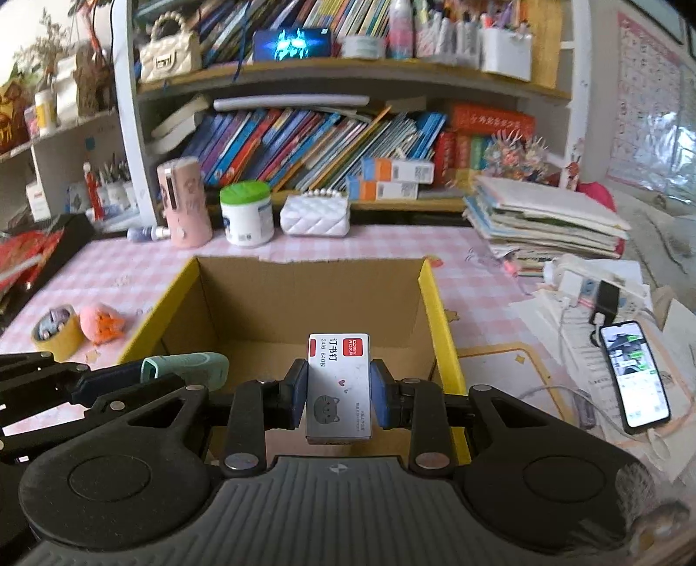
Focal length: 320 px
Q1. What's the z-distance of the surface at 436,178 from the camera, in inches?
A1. 26

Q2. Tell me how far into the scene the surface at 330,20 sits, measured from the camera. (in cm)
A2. 48

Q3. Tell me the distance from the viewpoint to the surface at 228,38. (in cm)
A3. 47

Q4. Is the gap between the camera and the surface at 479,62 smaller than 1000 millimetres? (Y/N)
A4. Y

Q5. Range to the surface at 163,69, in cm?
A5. 45

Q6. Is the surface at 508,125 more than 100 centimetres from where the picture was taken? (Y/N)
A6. N

